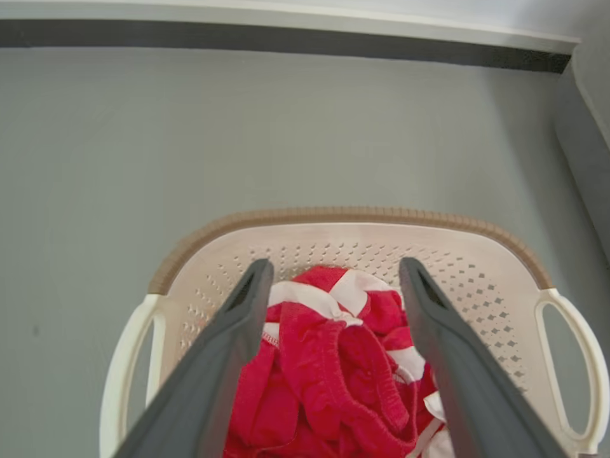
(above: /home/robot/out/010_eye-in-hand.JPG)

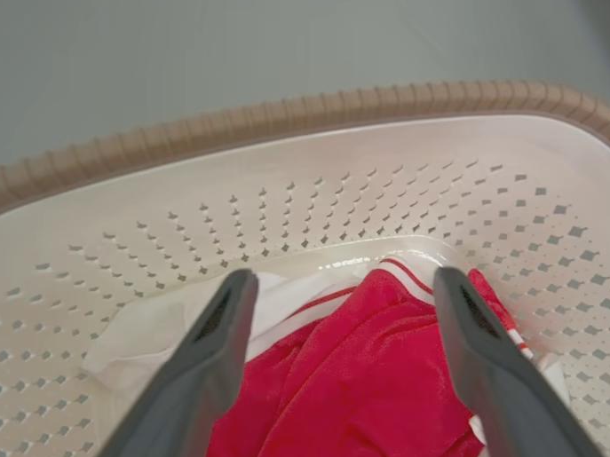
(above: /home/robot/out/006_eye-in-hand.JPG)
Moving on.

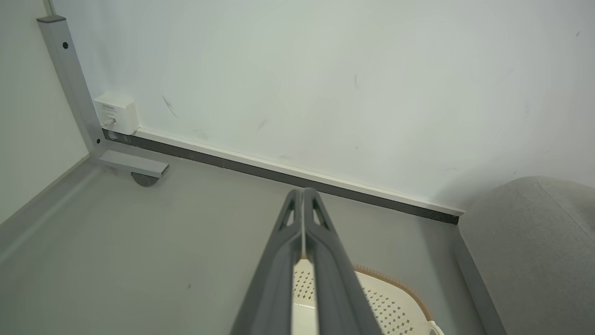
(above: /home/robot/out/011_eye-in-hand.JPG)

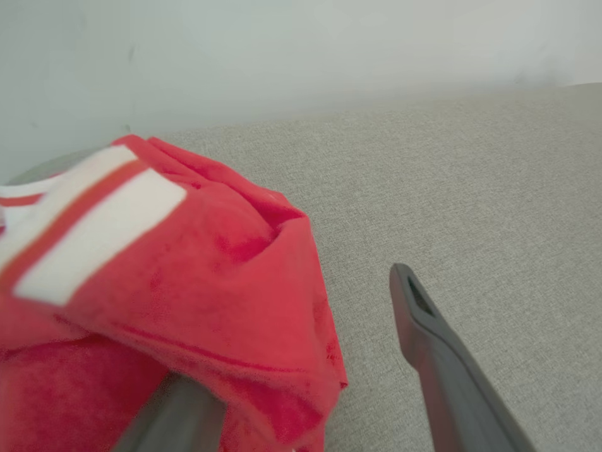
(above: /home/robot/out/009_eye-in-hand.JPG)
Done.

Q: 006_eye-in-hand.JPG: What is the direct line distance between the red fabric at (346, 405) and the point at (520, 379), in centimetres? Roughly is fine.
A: The distance is about 18 centimeters.
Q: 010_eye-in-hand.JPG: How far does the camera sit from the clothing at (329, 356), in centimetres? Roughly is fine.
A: Roughly 23 centimeters from the viewpoint.
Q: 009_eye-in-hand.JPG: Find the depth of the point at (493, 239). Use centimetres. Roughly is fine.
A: 23 centimeters or so.
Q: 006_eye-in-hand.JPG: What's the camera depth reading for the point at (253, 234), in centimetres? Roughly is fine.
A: About 22 centimeters from the camera.
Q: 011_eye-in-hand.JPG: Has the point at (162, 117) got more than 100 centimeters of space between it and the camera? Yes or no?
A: no
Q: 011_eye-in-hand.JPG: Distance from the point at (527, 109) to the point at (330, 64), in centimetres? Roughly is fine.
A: Roughly 51 centimeters in a straight line.
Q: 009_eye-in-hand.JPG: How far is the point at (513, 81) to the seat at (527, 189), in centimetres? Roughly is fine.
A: I'd say 36 centimeters.
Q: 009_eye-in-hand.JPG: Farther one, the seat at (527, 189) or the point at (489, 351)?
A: Probably the seat at (527, 189).
